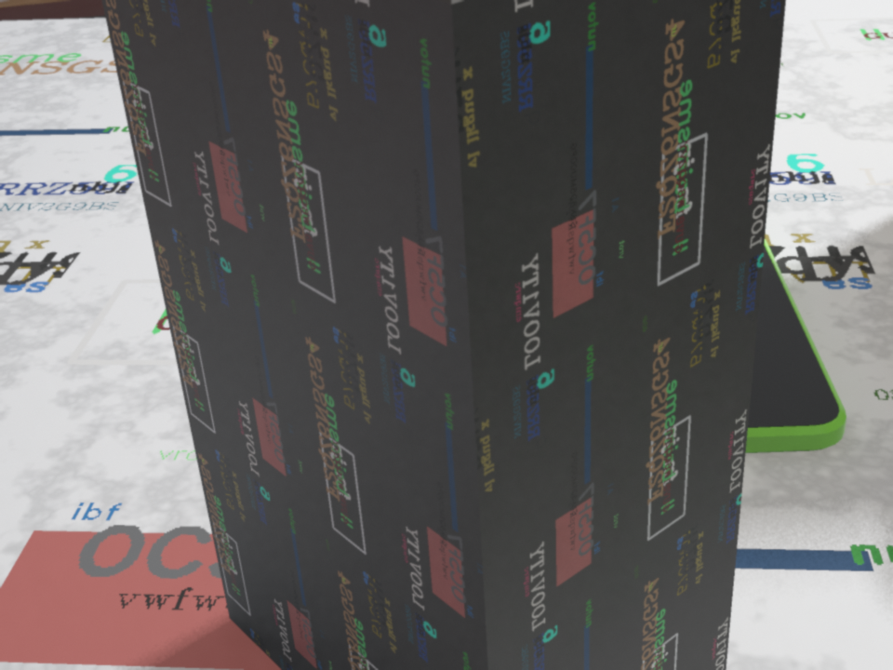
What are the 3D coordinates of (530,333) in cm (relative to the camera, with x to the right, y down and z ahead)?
(1.2, 0.0, 16.5)

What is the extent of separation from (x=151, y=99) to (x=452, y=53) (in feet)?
0.279

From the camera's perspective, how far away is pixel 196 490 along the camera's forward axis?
0.324 meters

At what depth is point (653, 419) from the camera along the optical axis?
0.194 metres

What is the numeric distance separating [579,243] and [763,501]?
164mm

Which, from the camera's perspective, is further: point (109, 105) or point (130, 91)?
point (109, 105)

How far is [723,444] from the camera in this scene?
212 millimetres

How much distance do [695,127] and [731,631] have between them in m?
0.139

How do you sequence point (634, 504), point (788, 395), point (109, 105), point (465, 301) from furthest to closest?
point (109, 105), point (788, 395), point (634, 504), point (465, 301)

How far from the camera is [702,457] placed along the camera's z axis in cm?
20.9

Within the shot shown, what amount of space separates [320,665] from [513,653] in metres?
0.067

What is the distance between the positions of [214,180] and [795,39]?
1.602ft

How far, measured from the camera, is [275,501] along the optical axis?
0.231 m

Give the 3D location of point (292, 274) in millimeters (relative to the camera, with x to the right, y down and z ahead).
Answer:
(-24, -10, 189)

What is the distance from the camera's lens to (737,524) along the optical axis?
22.7 centimetres

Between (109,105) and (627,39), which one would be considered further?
(109,105)

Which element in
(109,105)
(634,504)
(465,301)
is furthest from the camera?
(109,105)

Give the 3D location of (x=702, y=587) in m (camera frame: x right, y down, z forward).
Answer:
(0.049, 0.048, 0.227)

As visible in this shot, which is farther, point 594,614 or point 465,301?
point 594,614

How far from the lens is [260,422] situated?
222 millimetres

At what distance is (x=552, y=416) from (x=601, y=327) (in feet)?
0.049

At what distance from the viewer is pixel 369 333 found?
0.177 meters

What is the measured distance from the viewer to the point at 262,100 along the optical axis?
176 mm
